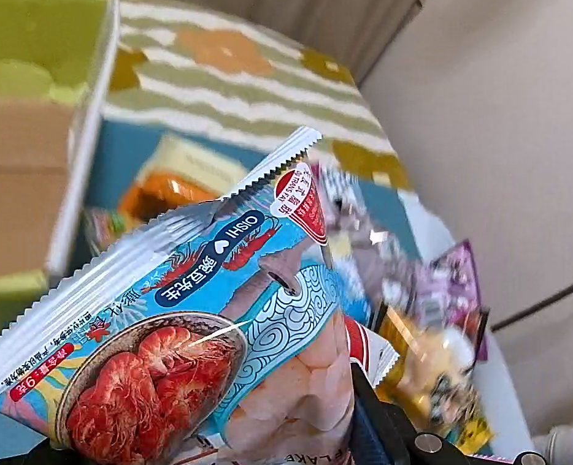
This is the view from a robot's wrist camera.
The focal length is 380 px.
farther object (the surface at (40, 385) | the surface at (296, 125)): The surface at (296, 125).
the surface at (458, 102) depth value: 1.01 m.
measured depth of the surface at (559, 321): 0.66 m.
farther object (the surface at (384, 49) | the surface at (474, 267)): The surface at (384, 49).
sensor-to-surface at (59, 423) distance: 0.06 m.
the surface at (59, 423) ↔ the surface at (559, 321) distance: 0.90 m.
